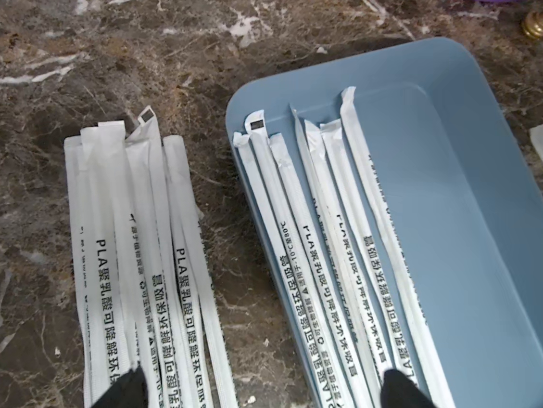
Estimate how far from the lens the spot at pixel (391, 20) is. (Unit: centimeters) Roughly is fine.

About 28 cm

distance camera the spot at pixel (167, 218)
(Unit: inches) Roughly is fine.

About 8 in

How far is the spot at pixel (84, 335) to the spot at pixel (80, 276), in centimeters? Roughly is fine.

About 3 cm

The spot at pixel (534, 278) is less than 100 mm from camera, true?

No

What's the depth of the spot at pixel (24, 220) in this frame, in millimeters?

About 188 mm

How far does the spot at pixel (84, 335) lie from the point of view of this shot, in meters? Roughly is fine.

About 0.18 m

